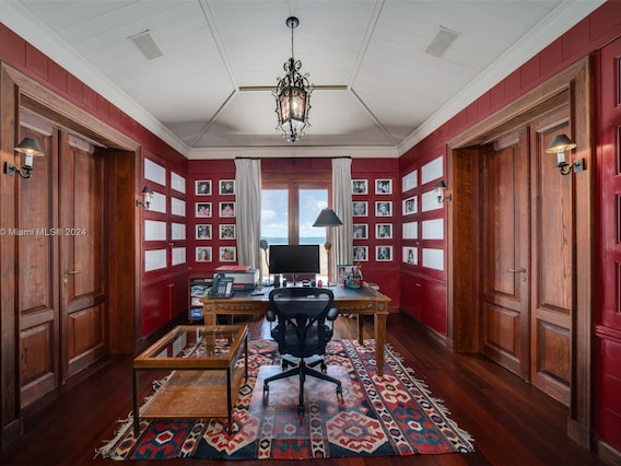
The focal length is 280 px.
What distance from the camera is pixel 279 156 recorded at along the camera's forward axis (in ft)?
17.5

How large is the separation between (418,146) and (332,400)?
3.97m

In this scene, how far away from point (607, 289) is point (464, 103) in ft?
8.07

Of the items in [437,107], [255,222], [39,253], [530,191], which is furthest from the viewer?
[255,222]

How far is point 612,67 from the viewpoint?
1939 mm

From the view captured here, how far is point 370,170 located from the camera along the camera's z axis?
215 inches

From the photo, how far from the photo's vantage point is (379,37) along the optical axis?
2.86 m

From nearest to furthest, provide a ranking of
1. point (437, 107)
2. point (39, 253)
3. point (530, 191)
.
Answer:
point (39, 253), point (530, 191), point (437, 107)

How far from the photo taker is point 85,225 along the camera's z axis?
10.4 feet

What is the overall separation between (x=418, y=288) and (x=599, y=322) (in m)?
2.72

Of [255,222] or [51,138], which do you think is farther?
[255,222]

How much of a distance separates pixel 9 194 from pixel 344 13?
3.08 metres

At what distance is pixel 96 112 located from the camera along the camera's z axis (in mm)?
2859

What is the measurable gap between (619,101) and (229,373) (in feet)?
10.4

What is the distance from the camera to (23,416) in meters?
2.25

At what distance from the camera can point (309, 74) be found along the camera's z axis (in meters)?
3.50

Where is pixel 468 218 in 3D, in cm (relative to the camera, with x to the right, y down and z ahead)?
(200, -19, 371)

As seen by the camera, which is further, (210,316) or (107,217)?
(107,217)

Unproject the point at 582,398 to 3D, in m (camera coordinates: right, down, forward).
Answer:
(1.93, 1.18, 2.12)

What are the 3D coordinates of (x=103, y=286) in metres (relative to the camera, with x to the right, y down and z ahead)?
(-2.63, 0.67, 3.43)

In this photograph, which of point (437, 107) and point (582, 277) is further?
point (437, 107)

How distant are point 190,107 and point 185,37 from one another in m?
1.36

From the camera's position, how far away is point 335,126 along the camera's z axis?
4.78 m
